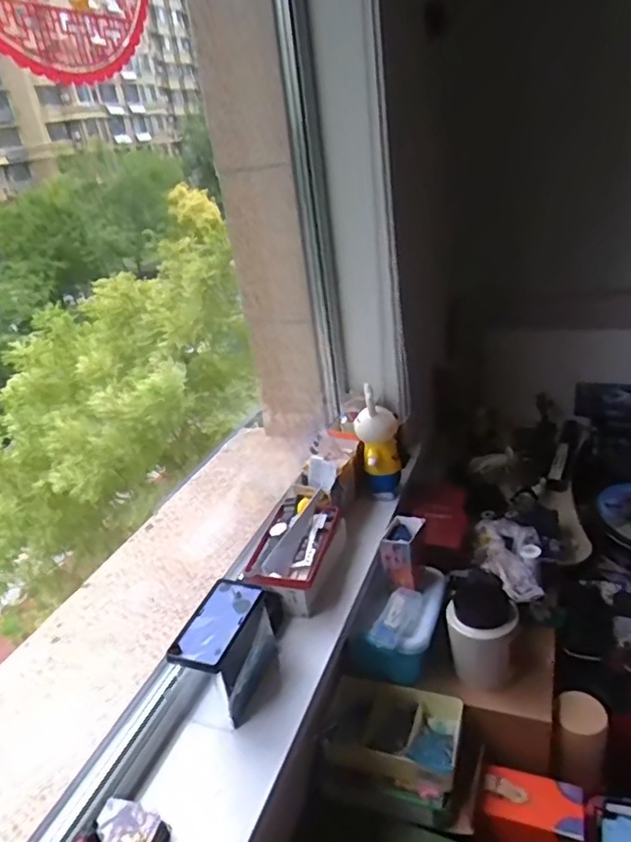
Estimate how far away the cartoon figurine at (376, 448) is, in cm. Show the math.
Opposite edges: (370, 386), (375, 496)
True size ~ 20.6 cm
Apparent size = sqrt((375 - 370)**2 + (496 - 386)**2) = 110 px
Focal length ~ 600 px
Depth = focal length * true size / apparent size = 600 * 20.6 / 110 = 112.4 cm
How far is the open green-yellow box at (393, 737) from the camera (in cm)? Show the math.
Opposite edges: (326, 728), (457, 758)
True size ~ 20.2 cm
Apparent size = sqrt((457 - 326)**2 + (758 - 728)**2) = 134 px
Depth = focal length * true size / apparent size = 600 * 20.2 / 134 = 90.4 cm
